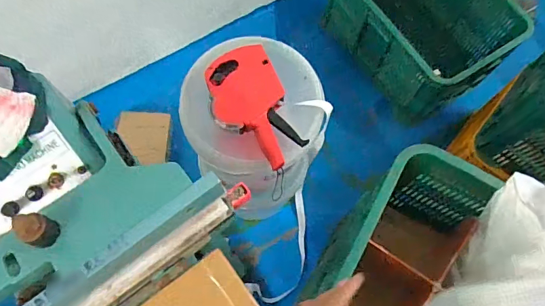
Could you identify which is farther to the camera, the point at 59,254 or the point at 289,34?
the point at 289,34

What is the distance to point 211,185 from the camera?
0.464 meters

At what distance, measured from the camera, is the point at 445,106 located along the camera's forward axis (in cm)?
135.6

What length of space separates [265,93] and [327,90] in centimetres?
75.5

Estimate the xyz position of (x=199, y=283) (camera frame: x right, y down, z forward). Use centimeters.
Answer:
(-10.4, 18.7, 60.4)

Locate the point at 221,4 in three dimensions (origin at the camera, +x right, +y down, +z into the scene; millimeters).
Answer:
(-160, -470, 1341)

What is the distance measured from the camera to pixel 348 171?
1473mm

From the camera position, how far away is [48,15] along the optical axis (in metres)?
1.076

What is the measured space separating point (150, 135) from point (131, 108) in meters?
0.156

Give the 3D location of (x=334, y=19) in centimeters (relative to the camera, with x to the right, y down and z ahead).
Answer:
(19.9, -42.9, 136.0)

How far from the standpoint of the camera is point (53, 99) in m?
0.513

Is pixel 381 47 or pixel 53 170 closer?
pixel 53 170

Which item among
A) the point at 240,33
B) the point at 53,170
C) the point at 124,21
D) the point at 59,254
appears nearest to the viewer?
the point at 59,254

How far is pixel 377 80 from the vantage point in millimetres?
1328

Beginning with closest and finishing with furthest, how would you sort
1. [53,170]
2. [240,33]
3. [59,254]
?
[59,254]
[53,170]
[240,33]

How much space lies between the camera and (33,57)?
1.070m

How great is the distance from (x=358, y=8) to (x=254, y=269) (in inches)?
32.88

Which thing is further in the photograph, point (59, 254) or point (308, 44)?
point (308, 44)

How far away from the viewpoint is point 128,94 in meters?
1.287

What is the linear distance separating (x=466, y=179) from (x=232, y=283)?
0.425m

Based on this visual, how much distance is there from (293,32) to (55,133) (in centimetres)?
102.7

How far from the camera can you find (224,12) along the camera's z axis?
4.433 ft

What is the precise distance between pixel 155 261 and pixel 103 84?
85.9cm
